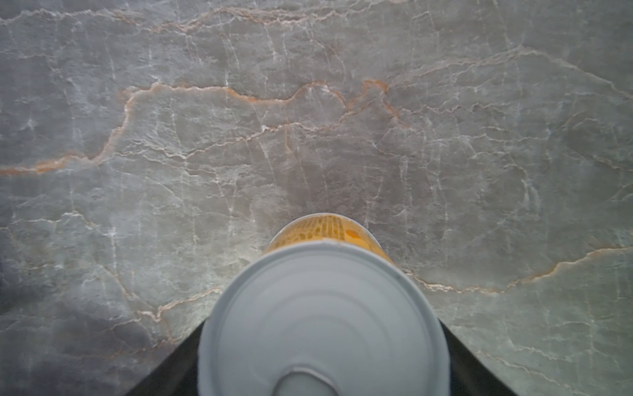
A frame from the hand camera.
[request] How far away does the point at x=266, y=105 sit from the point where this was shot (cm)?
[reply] 12.4 centimetres
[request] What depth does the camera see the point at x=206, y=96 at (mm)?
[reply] 125 millimetres
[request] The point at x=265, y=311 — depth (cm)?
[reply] 6.5 centimetres
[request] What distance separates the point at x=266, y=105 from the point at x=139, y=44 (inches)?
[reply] 3.2 inches
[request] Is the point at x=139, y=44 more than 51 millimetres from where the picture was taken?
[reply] yes
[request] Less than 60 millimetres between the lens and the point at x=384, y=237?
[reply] no
